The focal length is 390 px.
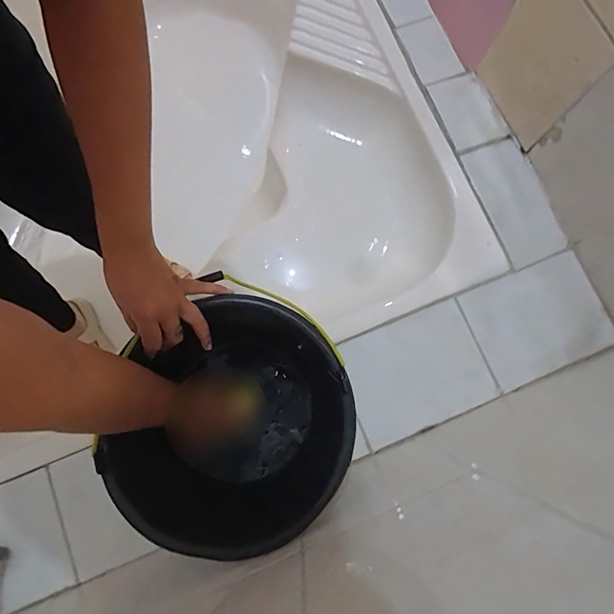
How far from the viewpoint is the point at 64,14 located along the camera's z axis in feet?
1.021

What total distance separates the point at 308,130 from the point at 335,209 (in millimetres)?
188

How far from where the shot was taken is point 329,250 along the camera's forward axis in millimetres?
866

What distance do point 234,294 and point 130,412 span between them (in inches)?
6.73

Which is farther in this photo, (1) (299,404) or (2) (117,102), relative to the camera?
(1) (299,404)

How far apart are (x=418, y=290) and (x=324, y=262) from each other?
0.710 feet

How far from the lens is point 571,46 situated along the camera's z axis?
61.0 centimetres

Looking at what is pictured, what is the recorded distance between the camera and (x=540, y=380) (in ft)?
2.212

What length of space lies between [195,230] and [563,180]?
0.785 metres

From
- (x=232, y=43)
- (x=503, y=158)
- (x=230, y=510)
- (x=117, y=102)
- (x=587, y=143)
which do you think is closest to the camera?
(x=117, y=102)

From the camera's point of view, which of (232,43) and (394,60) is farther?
(232,43)

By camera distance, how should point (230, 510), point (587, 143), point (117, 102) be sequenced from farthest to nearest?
point (587, 143), point (230, 510), point (117, 102)

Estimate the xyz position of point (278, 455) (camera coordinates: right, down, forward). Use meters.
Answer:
(-0.044, 0.227, 0.589)

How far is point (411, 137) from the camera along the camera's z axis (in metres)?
0.794

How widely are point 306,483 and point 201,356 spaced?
25.9 centimetres

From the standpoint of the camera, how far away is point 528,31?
701 millimetres

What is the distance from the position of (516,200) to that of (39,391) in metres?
0.789

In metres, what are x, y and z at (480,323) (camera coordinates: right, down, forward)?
(0.315, 0.030, 0.703)

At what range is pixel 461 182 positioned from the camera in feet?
2.472

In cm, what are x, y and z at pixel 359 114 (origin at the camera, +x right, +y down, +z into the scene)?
(11.3, -41.2, 82.8)

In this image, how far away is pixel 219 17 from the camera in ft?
3.969

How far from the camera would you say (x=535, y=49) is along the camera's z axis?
2.275 feet

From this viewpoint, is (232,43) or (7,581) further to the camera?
(232,43)
